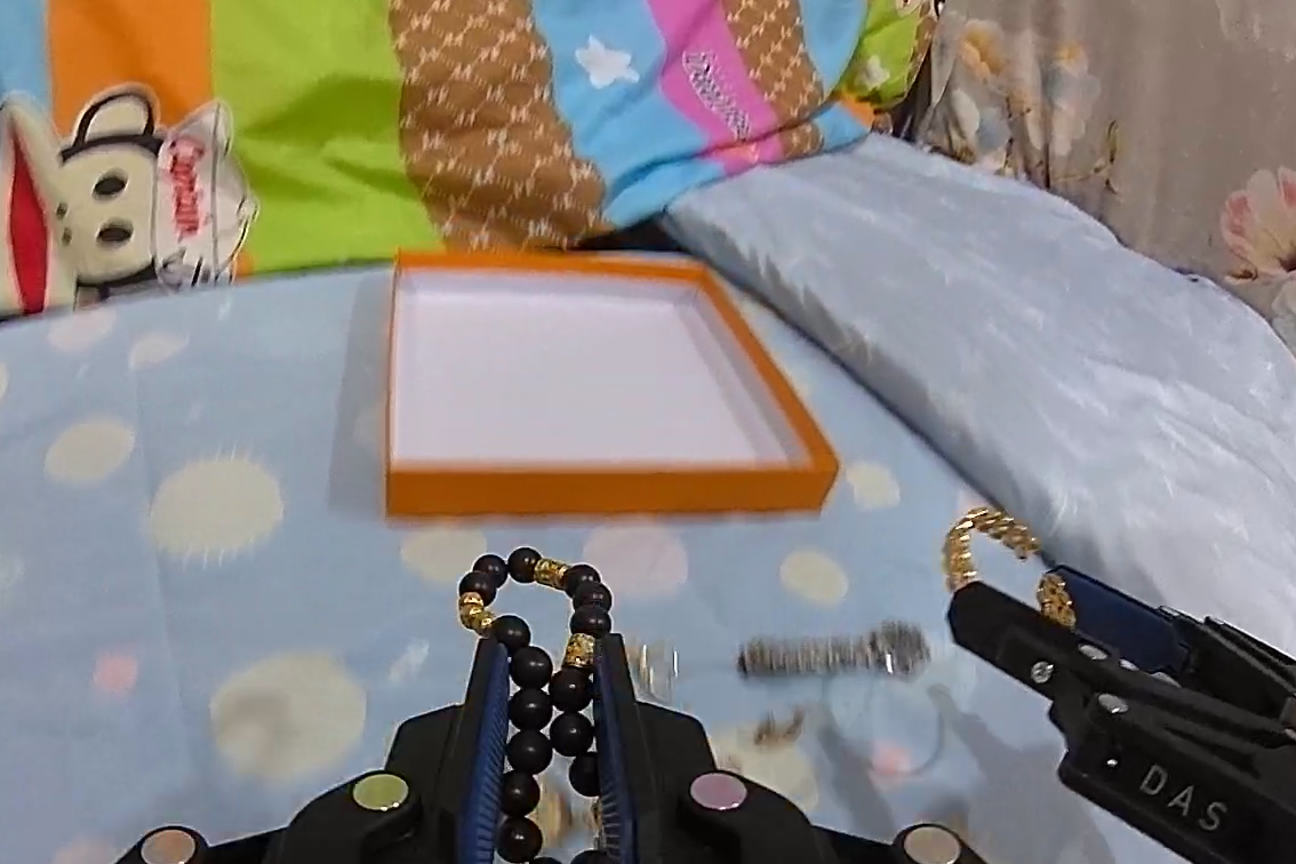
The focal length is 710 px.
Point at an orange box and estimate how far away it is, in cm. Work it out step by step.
Position in the image: (550, 385)
Opposite edges: (388, 385), (789, 385)
Size in pixels = 789 - 388 = 401 px
Actual size ≈ 21.4 cm
Distance = focal length · actual size / size in pixels = 710 · 21.4 / 401 = 37.9 cm
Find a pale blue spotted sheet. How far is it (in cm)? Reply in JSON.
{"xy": [93, 581], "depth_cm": 23.8}
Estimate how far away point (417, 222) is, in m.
0.52
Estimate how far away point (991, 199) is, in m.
0.76
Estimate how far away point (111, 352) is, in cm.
34.5
